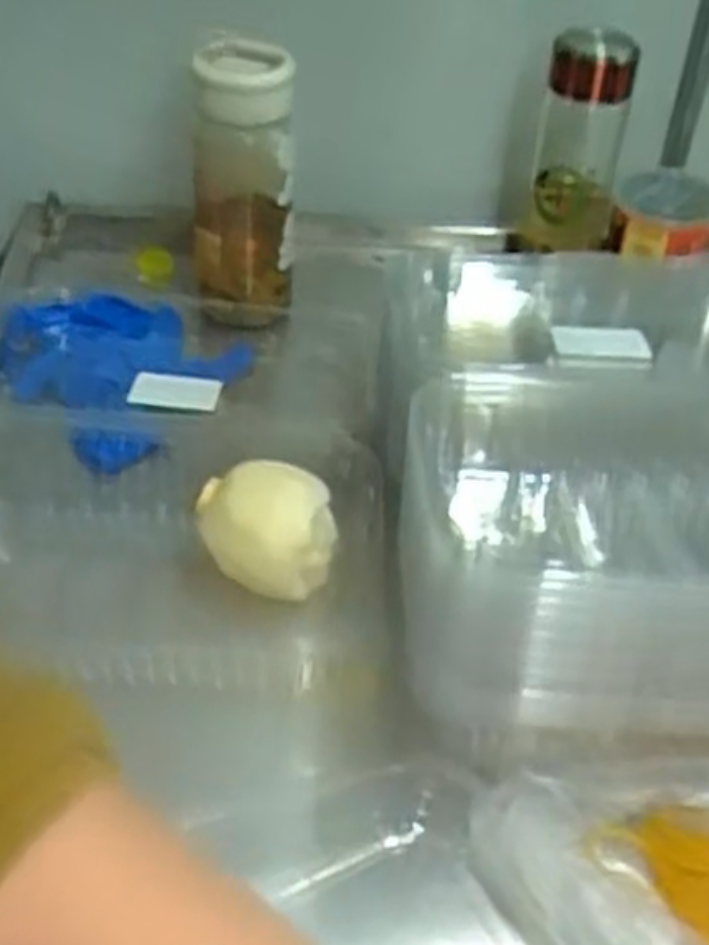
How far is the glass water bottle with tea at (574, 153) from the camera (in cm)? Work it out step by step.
Edges: (604, 27), (555, 252)
Physical size ≈ 17.8 cm
Size in pixels = sqrt((604 - 555)^2 + (252 - 27)^2) = 230 px
Focal length ≈ 1180 px
Depth = focal length * physical size / size in pixels = 1180 * 17.8 / 230 = 91.3 cm
